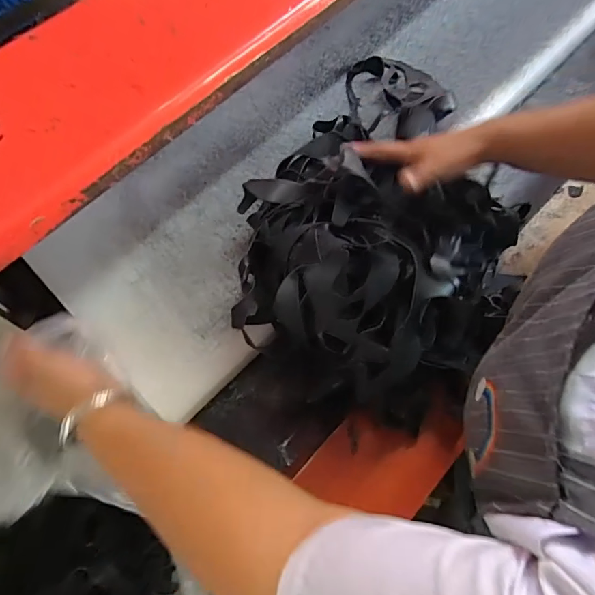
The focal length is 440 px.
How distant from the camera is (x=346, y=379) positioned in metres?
0.487

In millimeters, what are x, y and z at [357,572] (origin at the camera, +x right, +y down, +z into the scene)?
(31, 142, 229)

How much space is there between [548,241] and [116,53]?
542 mm

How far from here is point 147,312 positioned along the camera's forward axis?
21.34 inches

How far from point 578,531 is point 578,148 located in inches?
15.66

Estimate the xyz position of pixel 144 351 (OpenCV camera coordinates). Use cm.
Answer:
(-17.6, 6.2, 51.1)

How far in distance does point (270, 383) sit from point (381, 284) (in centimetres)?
19.2

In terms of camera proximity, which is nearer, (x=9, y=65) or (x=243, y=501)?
(x=243, y=501)

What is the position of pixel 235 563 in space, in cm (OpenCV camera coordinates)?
(-3.9, 16.6, 27.5)

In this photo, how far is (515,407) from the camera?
0.251 metres

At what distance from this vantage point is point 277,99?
0.719m

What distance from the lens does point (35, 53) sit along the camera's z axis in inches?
15.62

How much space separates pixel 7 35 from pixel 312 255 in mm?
326

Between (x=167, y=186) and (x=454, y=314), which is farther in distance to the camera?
(x=167, y=186)

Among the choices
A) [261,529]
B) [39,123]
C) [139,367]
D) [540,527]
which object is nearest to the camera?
[540,527]

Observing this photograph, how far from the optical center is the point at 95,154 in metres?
0.485

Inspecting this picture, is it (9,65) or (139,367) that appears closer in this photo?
(9,65)

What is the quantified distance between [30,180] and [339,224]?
31.4cm

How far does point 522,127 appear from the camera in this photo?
1.474 ft

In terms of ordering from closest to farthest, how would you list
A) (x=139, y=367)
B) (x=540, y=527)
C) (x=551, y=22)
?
(x=540, y=527) < (x=139, y=367) < (x=551, y=22)

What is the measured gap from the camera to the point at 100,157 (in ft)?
1.606

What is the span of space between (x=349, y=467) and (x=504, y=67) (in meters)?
0.636

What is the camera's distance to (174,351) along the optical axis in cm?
51.6
